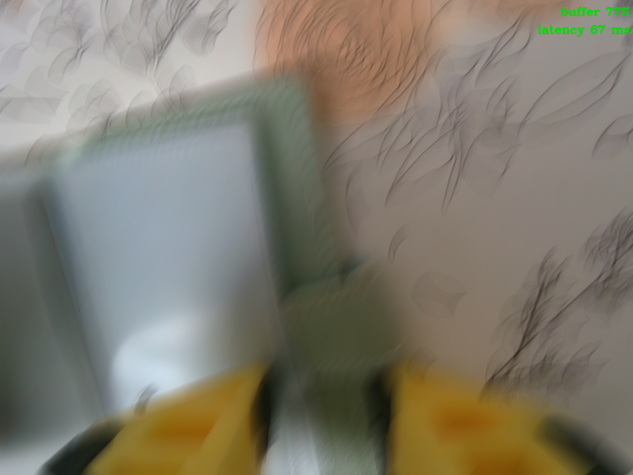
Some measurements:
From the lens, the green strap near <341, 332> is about 85 millimetres away.
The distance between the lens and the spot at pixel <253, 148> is 85 millimetres.
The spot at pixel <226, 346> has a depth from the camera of 93 millimetres.
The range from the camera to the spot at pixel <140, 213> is 94 millimetres.
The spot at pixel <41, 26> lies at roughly 101 millimetres from the camera.
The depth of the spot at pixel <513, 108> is 79 millimetres.
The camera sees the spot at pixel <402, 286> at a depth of 89 millimetres.
